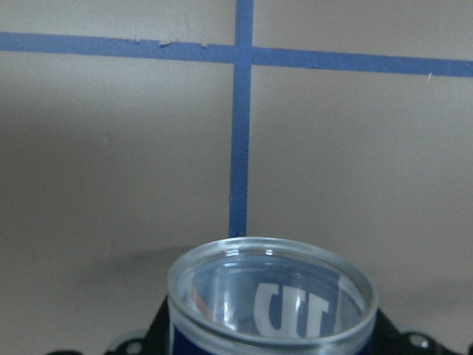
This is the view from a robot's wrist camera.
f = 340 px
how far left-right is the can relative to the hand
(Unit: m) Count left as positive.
0.006
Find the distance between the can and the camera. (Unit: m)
0.171
